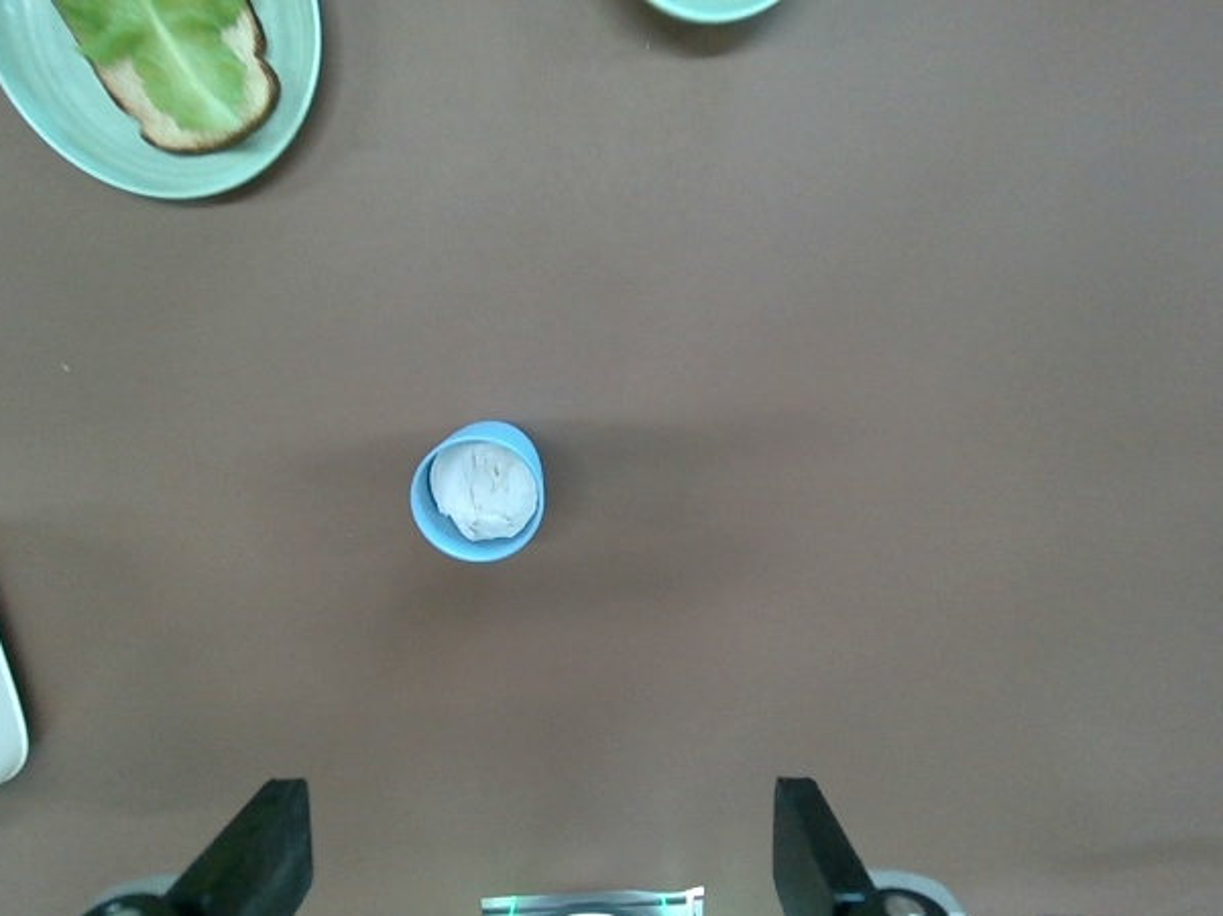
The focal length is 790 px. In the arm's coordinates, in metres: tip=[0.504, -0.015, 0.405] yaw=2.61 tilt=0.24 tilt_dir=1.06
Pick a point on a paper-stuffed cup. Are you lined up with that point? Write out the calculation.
Paper-stuffed cup: at (481, 491)
Where the gripper would land: (574, 397)
Error right in the picture ≈ -0.061 m
Error up in the picture ≈ -0.048 m
Picture right, in the arm's axes = (cos(yaw), sin(yaw)) = (cos(2.61), sin(2.61)) = (-0.862, 0.507)
Picture up, in the arm's axes = (-sin(yaw), cos(yaw)) = (-0.507, -0.862)
Move = error right × picture right + error up × picture up = -0.061 × (-0.862, 0.507) + (-0.048) × (-0.507, -0.862) = (0.077, 0.010) m
New position = tip + move = (0.504, -0.015) + (0.077, 0.010) = (0.581, -0.005) m
Length of the move = √(0.077² + 0.010²) = 0.078 m
Lined up (within 0.02 m)? 0.078 ≥ 0.02, so no
